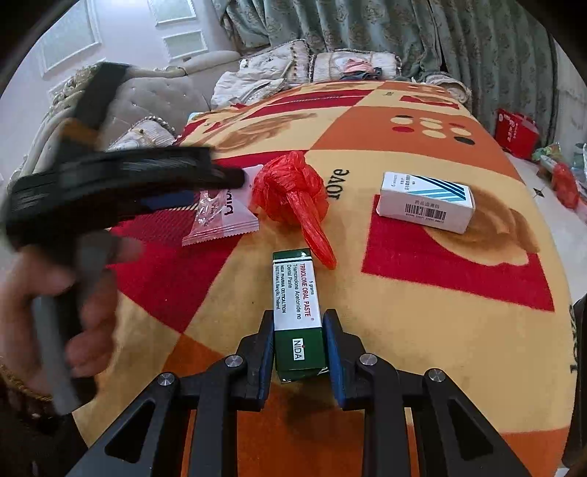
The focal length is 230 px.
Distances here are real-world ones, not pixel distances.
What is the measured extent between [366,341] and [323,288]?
4.4cm

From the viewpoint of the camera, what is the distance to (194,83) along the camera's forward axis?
3.771 feet

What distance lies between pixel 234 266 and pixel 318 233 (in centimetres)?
7.3

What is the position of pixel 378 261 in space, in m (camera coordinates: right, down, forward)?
(0.056, 0.000, 0.145)

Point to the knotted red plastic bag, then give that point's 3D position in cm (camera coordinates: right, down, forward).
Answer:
(294, 191), at (-0.1, -4.6, 14.4)

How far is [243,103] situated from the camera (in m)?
1.24

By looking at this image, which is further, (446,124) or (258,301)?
(446,124)

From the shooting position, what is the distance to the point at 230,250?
0.18m

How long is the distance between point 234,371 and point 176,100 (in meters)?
1.62

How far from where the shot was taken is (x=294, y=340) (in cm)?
10.0

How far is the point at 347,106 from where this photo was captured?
41.1cm

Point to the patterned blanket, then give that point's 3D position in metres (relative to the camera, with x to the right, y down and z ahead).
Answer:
[421,279], at (0.080, 0.012, 0.128)

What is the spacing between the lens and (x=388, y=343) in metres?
0.11

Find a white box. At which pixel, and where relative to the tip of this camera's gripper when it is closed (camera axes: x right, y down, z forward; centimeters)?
(427,202), offset (9.3, -7.8, 0.7)

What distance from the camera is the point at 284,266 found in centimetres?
12.8

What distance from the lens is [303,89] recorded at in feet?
2.30

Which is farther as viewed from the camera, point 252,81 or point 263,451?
point 252,81

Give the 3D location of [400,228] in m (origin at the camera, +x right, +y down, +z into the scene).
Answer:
(0.080, -0.025, 0.158)

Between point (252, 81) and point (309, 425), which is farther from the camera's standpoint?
point (252, 81)

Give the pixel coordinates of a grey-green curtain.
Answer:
(458,43)

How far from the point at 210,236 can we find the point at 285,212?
0.238 ft
